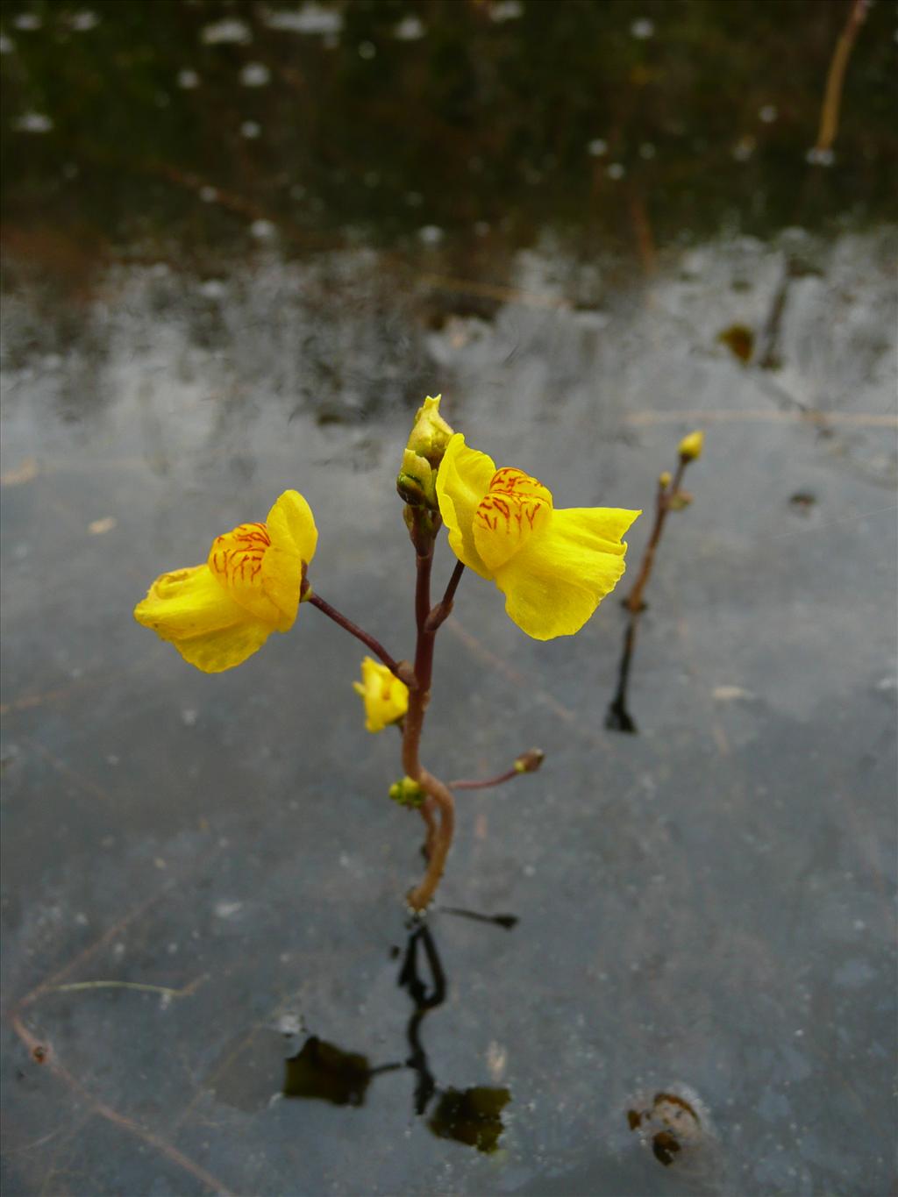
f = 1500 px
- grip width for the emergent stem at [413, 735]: 2 millimetres
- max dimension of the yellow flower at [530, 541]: 21 millimetres
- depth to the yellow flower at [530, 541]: 154 millimetres
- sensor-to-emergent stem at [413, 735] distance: 173 millimetres
